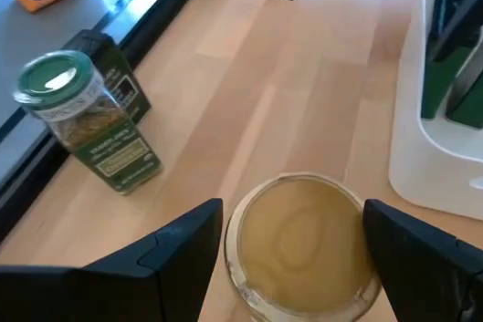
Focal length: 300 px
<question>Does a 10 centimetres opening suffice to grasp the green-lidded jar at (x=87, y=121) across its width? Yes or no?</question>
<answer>yes</answer>
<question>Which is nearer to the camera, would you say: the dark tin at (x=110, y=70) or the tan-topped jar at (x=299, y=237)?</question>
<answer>the tan-topped jar</answer>
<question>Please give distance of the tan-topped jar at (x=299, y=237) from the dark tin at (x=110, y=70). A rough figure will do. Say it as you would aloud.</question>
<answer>twenty-one centimetres</answer>
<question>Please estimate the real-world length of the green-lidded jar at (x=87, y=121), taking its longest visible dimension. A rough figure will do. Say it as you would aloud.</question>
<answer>eleven centimetres</answer>
